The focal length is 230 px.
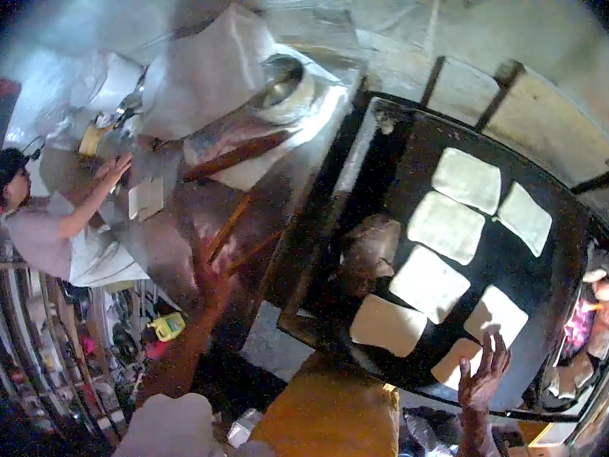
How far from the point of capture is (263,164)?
0.50m

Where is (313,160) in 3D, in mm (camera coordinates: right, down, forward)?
(19, -144, 485)

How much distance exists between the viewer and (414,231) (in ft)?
1.45

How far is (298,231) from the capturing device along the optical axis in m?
0.50

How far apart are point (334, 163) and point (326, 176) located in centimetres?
3.6

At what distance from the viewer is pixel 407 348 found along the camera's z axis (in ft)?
1.34

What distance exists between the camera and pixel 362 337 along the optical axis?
451 mm

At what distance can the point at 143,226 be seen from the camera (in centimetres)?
67.7

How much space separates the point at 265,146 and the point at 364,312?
419mm

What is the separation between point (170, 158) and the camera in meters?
0.61

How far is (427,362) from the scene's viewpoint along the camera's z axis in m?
0.39

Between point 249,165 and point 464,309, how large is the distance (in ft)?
1.85

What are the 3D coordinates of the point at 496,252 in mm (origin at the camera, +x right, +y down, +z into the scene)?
(405, 49, 369)

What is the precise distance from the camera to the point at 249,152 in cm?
50.5

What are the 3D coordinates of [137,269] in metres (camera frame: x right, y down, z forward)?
(-0.702, 0.166, 0.787)
